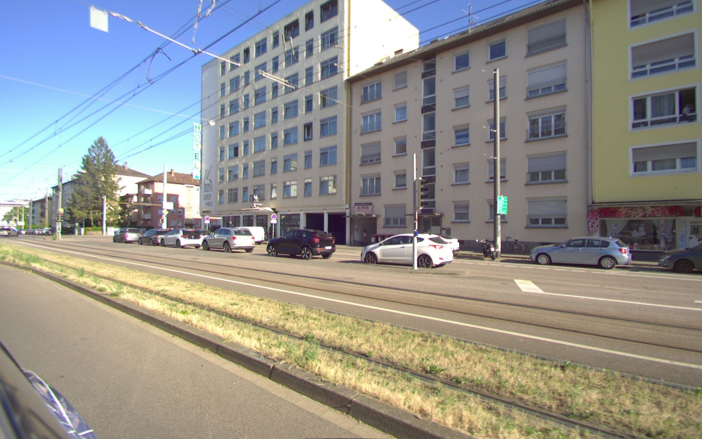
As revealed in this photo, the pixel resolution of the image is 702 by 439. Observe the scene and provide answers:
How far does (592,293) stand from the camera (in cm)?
922

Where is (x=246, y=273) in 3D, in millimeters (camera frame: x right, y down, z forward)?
(-3541, 1909, 13105)

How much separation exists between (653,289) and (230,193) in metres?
44.5

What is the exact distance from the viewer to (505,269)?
16.6 meters

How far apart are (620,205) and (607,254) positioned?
13.3 feet

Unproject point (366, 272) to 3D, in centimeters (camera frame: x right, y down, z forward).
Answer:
(79, 202, 1403)

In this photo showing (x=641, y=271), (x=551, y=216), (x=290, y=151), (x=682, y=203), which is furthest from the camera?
(x=290, y=151)

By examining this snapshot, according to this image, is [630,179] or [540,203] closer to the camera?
[630,179]

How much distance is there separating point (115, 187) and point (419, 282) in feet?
274

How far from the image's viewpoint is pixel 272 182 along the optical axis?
41025 millimetres

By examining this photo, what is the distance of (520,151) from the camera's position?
24.1 metres

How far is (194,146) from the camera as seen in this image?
52448 mm

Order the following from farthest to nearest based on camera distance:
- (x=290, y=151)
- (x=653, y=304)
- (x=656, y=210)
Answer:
(x=290, y=151) > (x=656, y=210) > (x=653, y=304)

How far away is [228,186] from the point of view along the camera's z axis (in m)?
47.4

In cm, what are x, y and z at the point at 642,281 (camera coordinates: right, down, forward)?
(1024, 212, 1256)

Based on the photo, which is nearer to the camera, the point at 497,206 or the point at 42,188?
the point at 497,206

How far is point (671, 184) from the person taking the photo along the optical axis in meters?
19.0

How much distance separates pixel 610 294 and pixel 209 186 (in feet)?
164

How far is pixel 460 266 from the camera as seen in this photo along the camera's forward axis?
17.5 m

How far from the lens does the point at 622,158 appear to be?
20.5 metres

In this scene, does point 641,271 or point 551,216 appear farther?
point 551,216

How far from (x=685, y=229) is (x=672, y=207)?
130 centimetres

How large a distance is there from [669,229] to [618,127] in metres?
5.98
